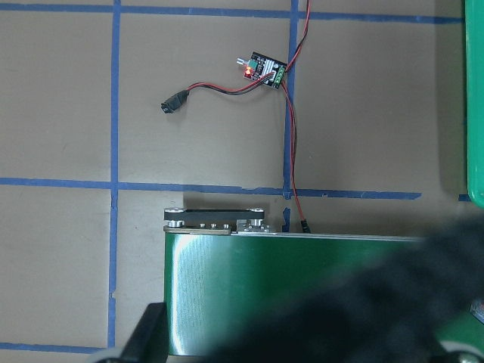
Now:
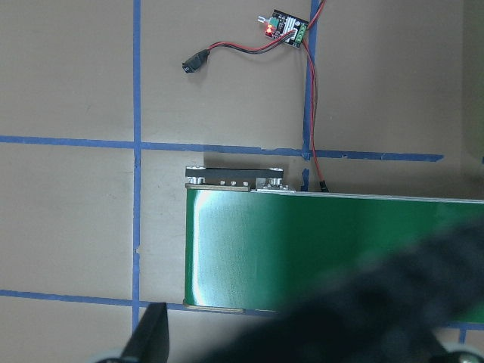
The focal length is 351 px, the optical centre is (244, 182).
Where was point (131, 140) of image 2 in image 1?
[108, 180]
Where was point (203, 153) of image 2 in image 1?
[182, 193]
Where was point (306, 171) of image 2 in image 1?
[287, 210]
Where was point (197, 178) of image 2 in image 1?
[176, 222]
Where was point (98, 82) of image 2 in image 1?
[74, 122]
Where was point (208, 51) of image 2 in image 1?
[187, 91]
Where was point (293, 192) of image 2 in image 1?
[274, 234]
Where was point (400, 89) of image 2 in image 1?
[377, 129]
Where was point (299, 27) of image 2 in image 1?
[277, 69]
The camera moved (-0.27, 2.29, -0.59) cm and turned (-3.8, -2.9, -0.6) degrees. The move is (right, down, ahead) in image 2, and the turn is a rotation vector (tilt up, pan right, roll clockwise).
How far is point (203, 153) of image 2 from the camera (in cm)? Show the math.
In image 1: (182, 193)
Lens distortion: small
Without the rotation = (182, 193) rotated by (3.8, 2.9, 0.6) degrees = (200, 169)
Disparity in y = 169 - 153 = 16 px
Pixels from centre = 169 - 182 = -13 px
Depth = (focal length * move down - pixels from centre * move ahead) / disparity = (351 * 2.29 - (-13) * (-0.59)) / 16 = (803.79 - 7.67) / 16 = 796.12 / 16 = 49.8 cm
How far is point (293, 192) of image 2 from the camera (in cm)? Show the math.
In image 1: (274, 234)
Lens distortion: small
Without the rotation = (274, 234) rotated by (3.8, 2.9, 0.6) degrees = (291, 211)
Disparity in y = 211 - 192 = 19 px
Pixels from centre = 211 - 182 = 29 px
Depth = (focal length * move down - pixels from centre * move ahead) / disparity = (351 * 2.29 - 29 * (-0.59)) / 19 = (803.79 - (-17.11)) / 19 = 820.9 / 19 = 43.2 cm
